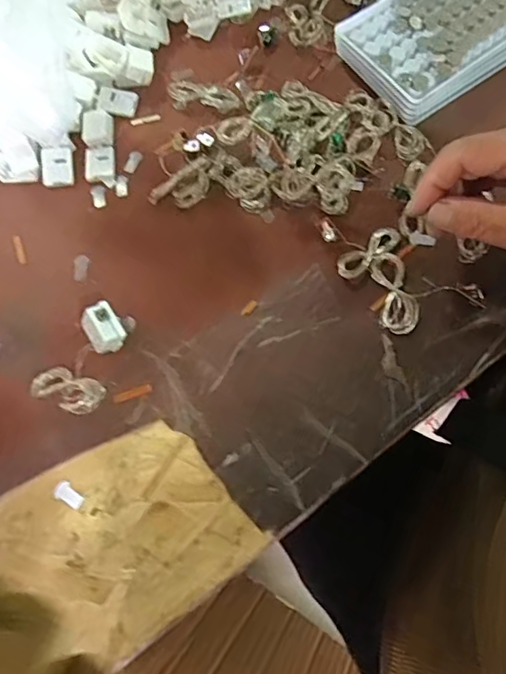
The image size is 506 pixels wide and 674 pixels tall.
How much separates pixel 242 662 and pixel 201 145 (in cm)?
44.7

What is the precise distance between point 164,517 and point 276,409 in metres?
0.083

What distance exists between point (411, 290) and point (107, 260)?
20.4cm

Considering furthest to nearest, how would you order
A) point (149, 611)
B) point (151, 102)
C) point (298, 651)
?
point (298, 651) > point (151, 102) > point (149, 611)

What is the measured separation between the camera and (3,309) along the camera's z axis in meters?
0.372

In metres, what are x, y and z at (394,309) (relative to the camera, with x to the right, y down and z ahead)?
(0.090, -0.018, 0.326)

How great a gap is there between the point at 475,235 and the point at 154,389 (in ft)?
0.689

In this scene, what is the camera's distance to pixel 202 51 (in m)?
0.408

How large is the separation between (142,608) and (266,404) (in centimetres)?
11.9

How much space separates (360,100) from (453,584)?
1.100ft

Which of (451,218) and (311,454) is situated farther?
(311,454)

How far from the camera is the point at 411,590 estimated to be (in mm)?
373

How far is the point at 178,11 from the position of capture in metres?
0.405

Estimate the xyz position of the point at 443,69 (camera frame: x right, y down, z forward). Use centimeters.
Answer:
(13.5, -19.0, 33.7)

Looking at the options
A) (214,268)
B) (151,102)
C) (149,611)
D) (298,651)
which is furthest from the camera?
(298,651)

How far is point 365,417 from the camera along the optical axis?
1.048 ft

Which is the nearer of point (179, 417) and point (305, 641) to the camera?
point (179, 417)

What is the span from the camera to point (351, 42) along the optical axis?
35.9 centimetres

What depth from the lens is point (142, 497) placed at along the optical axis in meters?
0.330

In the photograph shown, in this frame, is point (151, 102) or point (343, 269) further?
point (151, 102)

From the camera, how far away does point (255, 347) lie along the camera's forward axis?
342 mm

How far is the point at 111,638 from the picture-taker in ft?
1.029

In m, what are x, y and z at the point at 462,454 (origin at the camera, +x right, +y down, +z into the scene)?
(0.145, 0.079, 0.367)
